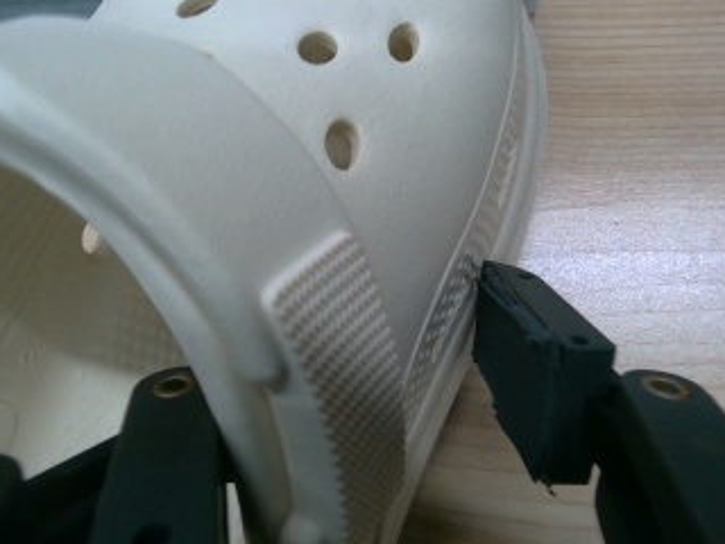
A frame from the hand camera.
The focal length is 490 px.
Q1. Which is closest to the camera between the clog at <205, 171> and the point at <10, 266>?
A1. clog at <205, 171>

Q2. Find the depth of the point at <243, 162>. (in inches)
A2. 2.2

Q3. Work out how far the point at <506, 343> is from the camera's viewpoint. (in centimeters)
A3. 8.2

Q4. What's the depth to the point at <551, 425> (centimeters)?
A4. 7.2

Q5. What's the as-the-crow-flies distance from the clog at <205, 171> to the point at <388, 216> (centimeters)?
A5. 3.9

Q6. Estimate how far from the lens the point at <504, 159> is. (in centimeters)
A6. 8.9

